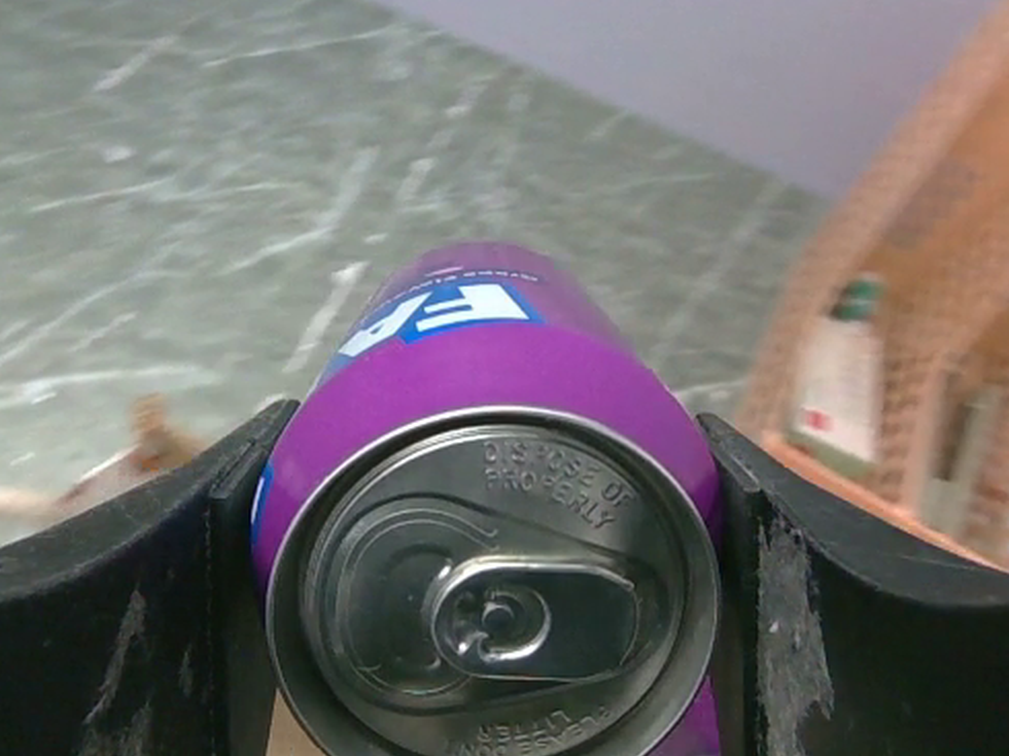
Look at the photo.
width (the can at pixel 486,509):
6.5 centimeters
